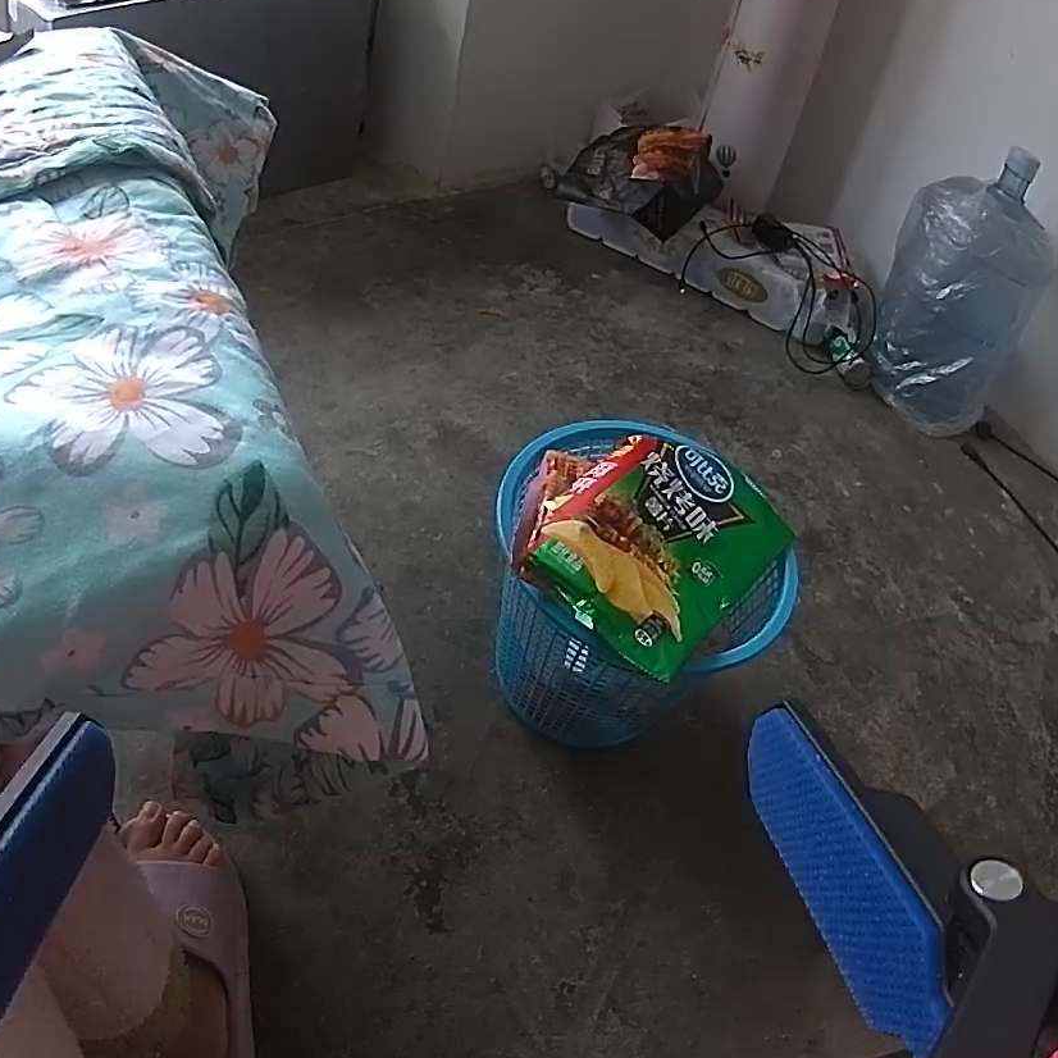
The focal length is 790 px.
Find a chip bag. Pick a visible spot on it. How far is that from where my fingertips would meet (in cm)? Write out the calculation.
Where the fingertips would meet: at (432, 717), depth ~ 12.9 cm
Chip bag: at (659, 536), depth ~ 56.1 cm
Forward = object depth - fingertip depth = 56.1 - 12.9 = 43.2 cm
Right of the fingertips ~ 17.0 cm
Down from the fingertips ~ -1.0 cm
Distance = sqrt(forward**2 + right**2 + down**2) = sqrt(43.2**2 + 17.0**2 + (-1.0)**2) = 46.4 cm
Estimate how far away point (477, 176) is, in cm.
145.0
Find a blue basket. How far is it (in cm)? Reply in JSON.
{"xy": [565, 685], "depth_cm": 61.7}
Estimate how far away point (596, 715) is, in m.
0.638
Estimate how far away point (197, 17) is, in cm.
100.8
